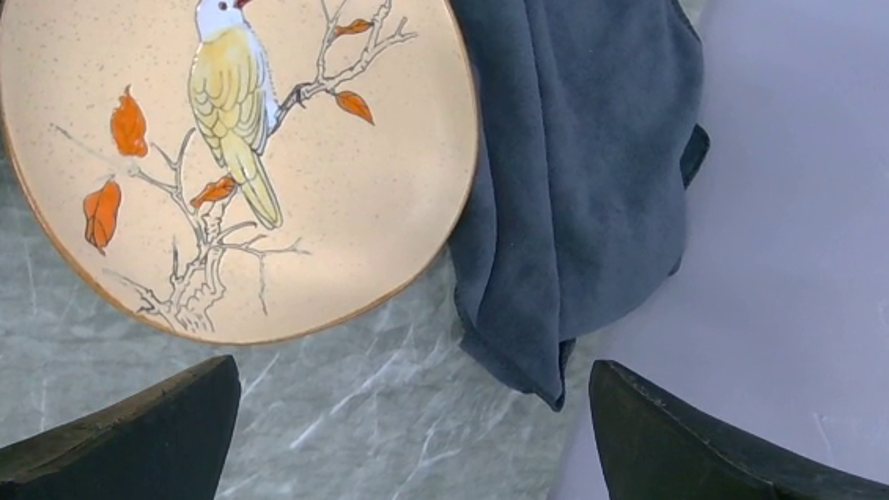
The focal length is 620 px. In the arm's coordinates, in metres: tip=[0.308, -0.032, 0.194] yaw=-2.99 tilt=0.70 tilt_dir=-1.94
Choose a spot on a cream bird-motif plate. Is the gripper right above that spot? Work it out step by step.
Cream bird-motif plate: at (236, 101)
Where the gripper would land: (290, 243)
Error right in the picture ~ -0.019 m
Error up in the picture ~ 0.066 m
Picture right, in the arm's axes = (cos(yaw), sin(yaw)) = (cos(-2.99), sin(-2.99)) = (-0.989, -0.151)
Picture up, in the arm's axes = (-sin(yaw), cos(yaw)) = (0.151, -0.989)
Move = error right * picture right + error up * picture up = -0.019 * (-0.989, -0.151) + 0.066 * (0.151, -0.989) = (0.029, -0.062) m
Target = tip + move = (0.308, -0.032) + (0.029, -0.062) = (0.337, -0.094) m
Length of the move = sqrt(0.029**2 + (-0.062)**2) = 0.068 m
Lined up (within 0.02 m)? 0.068 >= 0.02, so no
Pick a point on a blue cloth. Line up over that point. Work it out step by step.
Blue cloth: at (586, 55)
Where the gripper would land: (290, 243)
Error right in the picture ~ 0.172 m
Error up in the picture ~ 0.091 m
Picture right, in the arm's axes = (cos(yaw), sin(yaw)) = (cos(-2.99), sin(-2.99)) = (-0.989, -0.151)
Picture up, in the arm's axes = (-sin(yaw), cos(yaw)) = (0.151, -0.989)
Move = error right * picture right + error up * picture up = 0.172 * (-0.989, -0.151) + 0.091 * (0.151, -0.989) = (-0.156, -0.116) m
Target = tip + move = (0.308, -0.032) + (-0.156, -0.116) = (0.152, -0.148) m
Length of the move = sqrt((-0.156)**2 + (-0.116)**2) = 0.194 m
Lined up to begin with (within 0.02 m)? 0.194 >= 0.02, so no
